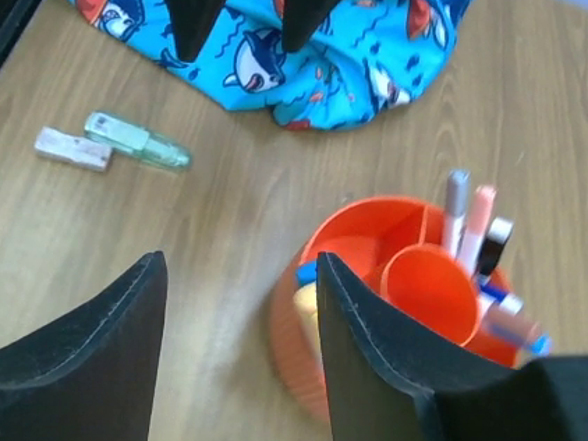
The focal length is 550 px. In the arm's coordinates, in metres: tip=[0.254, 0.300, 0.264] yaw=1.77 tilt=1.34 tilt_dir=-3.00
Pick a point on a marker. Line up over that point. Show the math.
Marker: pixel (459, 180)
Where the gripper would land: (155, 384)
Gap right in the image ≈ 0.165 m
Gap up in the image ≈ 0.109 m
Image right, in the arm's axes = (cos(yaw), sin(yaw)) = (cos(1.77), sin(1.77)) = (-0.198, 0.980)
Image up, in the arm's axes = (-sin(yaw), cos(yaw)) = (-0.980, -0.198)
Move = gap right · image right + gap up · image up = 0.165 · (-0.198, 0.980) + 0.109 · (-0.980, -0.198) = (-0.139, 0.140) m
Target = tip + move = (0.254, 0.300) + (-0.139, 0.140) = (0.115, 0.440) m
Length of the move = √((-0.139)² + 0.140²) = 0.197 m
Lined up before moving (within 0.02 m)? 0.197 ≥ 0.02, so no
